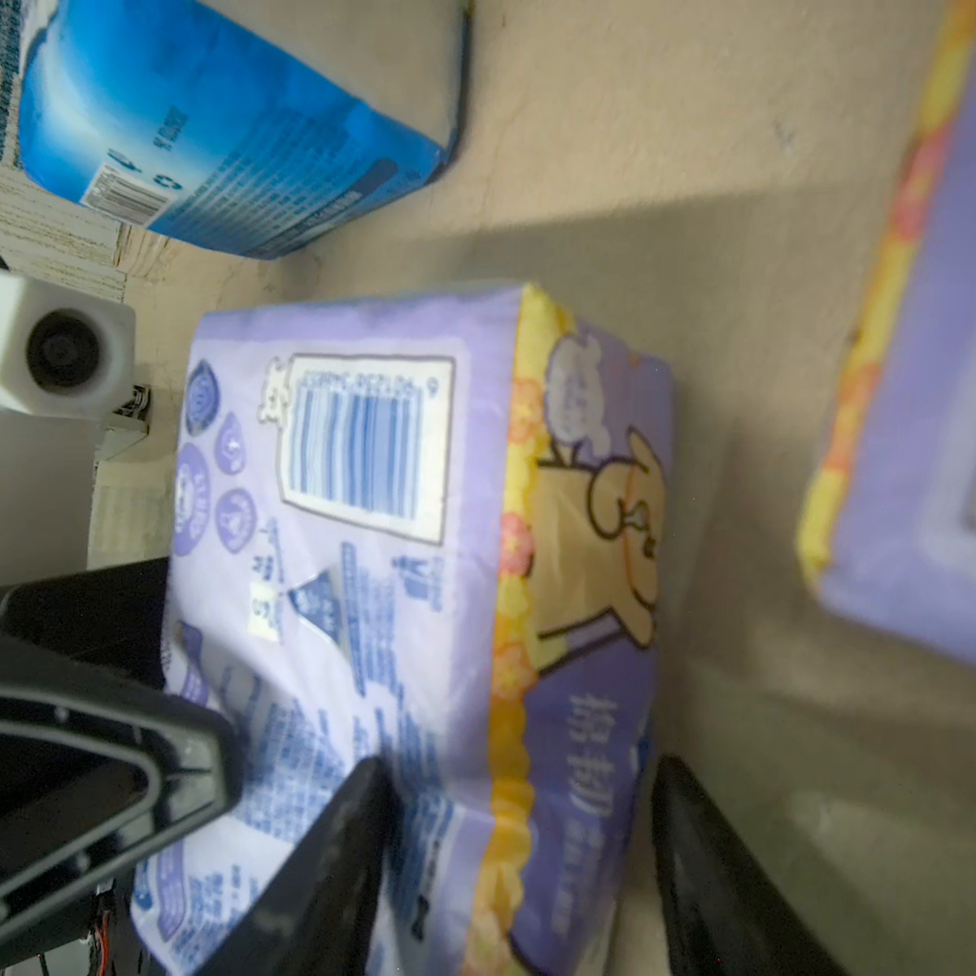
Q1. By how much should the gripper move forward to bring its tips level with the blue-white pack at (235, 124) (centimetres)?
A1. 9.9 cm

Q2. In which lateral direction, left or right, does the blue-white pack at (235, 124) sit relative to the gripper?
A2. left

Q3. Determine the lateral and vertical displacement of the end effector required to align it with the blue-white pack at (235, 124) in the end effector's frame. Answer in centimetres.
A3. left by 7.4 cm; up by 10.2 cm

